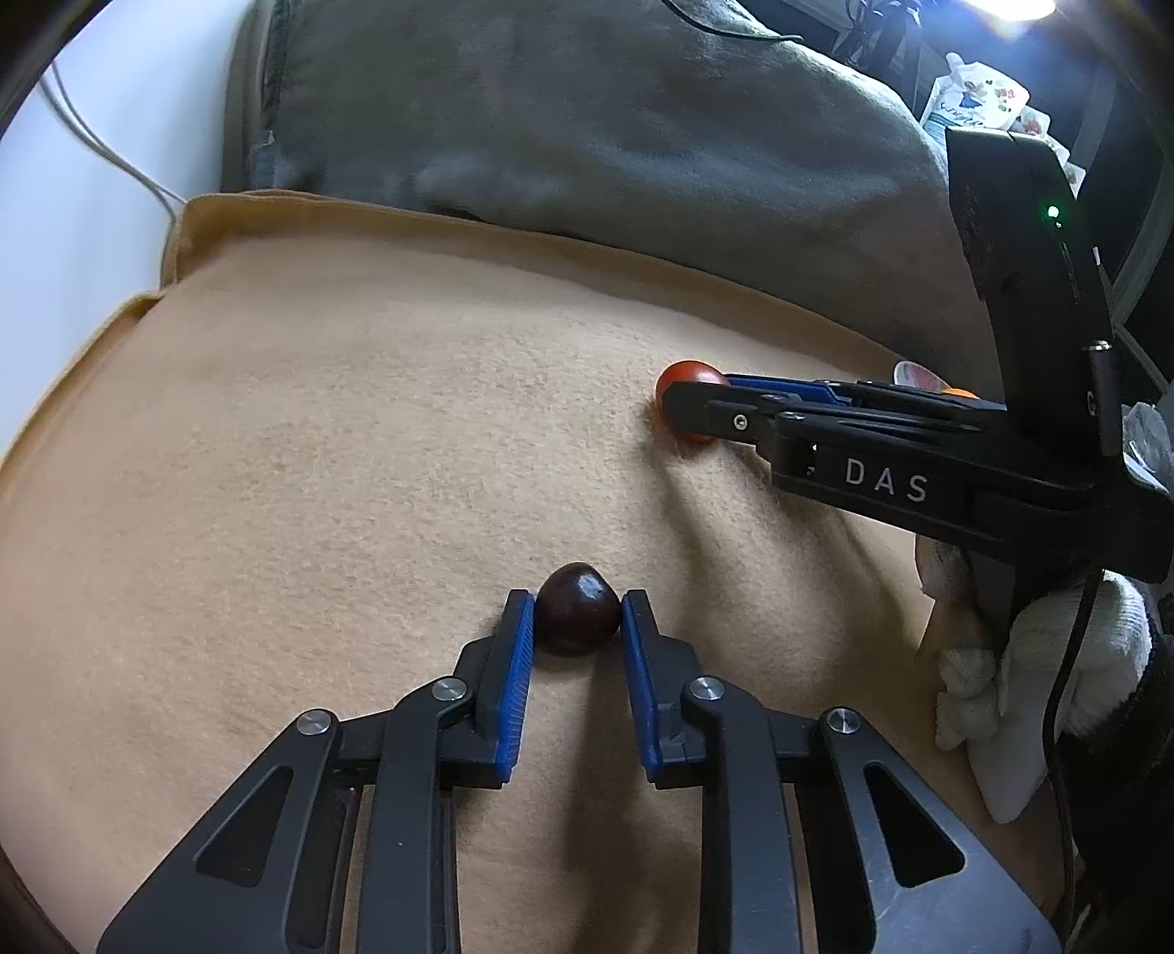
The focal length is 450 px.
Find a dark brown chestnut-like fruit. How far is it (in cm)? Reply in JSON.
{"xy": [579, 609], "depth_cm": 11.4}
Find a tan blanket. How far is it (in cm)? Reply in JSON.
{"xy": [329, 440], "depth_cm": 13.5}
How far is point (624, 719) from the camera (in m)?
0.109
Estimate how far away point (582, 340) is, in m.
0.199
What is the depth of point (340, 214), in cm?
19.4
